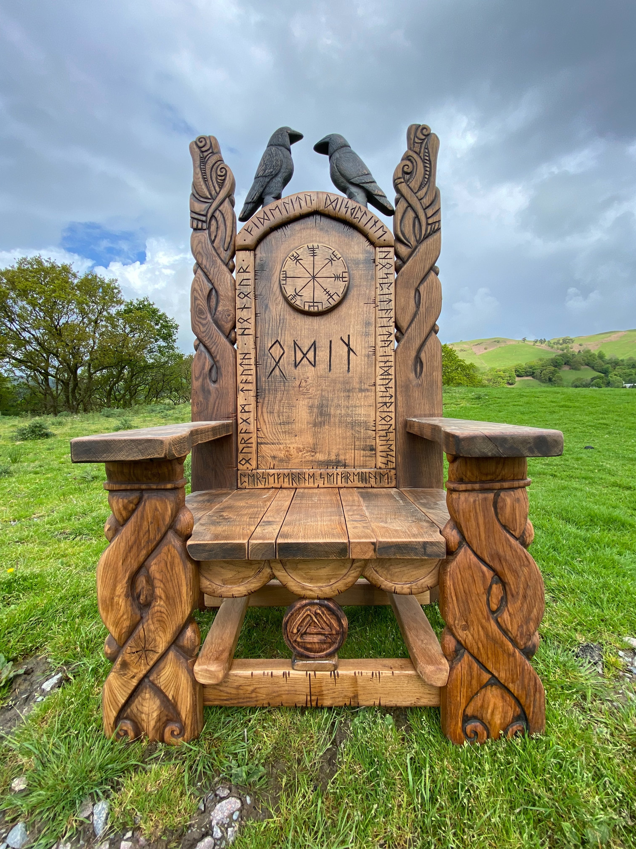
Q: what is distance of the interlaced knotwork carving @ (416,305) to the camera
Tell me briefly.
A: Looks like 1.43m.
Q: Can you estimate how far the interlaced knotwork carving @ (416,305) is from the carved wooden backrest @ (317,343)? Answer in a sentence.
A: It's about 0.33m.
Q: Camera distance of the circular carved medallion @ (314,278)? Tell me briefly.
A: Around 1.41m.
